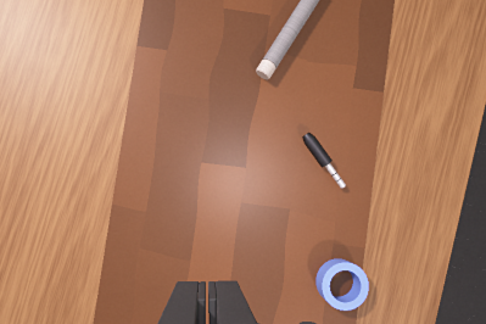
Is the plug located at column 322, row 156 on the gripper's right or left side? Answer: right
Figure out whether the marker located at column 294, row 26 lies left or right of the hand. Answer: right
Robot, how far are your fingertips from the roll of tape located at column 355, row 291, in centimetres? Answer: approx. 28.7 cm
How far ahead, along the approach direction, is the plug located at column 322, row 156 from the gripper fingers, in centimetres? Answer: approx. 23.3 cm
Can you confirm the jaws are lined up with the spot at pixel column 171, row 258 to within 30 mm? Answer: no
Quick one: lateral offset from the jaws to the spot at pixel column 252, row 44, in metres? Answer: right by 0.049 m
